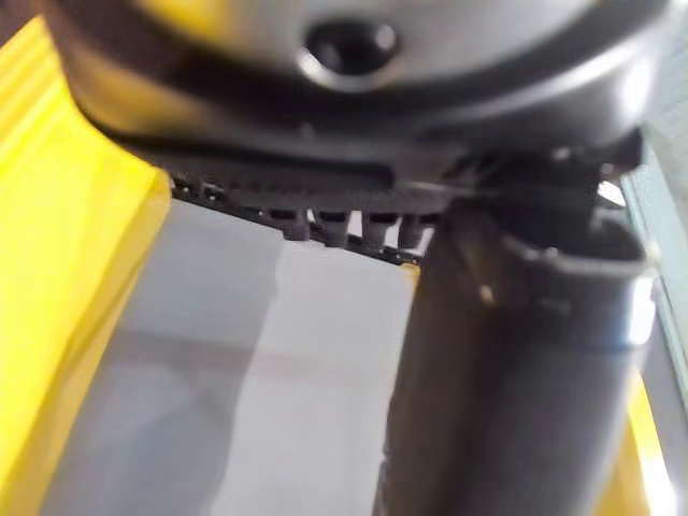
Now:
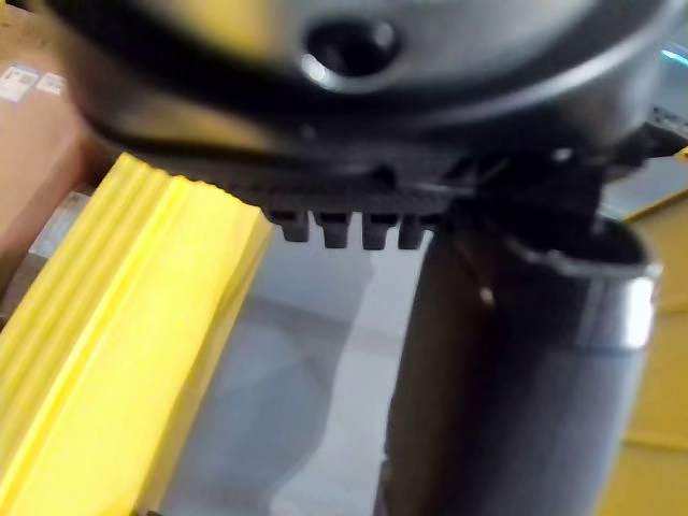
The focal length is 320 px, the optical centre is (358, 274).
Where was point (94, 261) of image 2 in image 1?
out of view
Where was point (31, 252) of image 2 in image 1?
out of view
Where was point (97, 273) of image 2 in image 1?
out of view
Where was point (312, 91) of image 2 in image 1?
moved
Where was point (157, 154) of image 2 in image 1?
on the gripper
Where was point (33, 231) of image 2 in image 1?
out of view
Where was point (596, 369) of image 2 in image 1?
moved
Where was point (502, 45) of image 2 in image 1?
moved
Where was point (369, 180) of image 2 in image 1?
on the gripper
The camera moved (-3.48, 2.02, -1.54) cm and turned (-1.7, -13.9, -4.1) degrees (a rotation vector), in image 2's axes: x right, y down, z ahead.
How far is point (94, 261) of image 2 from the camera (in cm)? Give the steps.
Match in image 1: out of view, so can't triangulate
Estimated depth ~ 20.4 cm
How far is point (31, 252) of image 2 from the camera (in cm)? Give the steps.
Match in image 1: out of view, so can't triangulate
Estimated depth ~ 39.3 cm
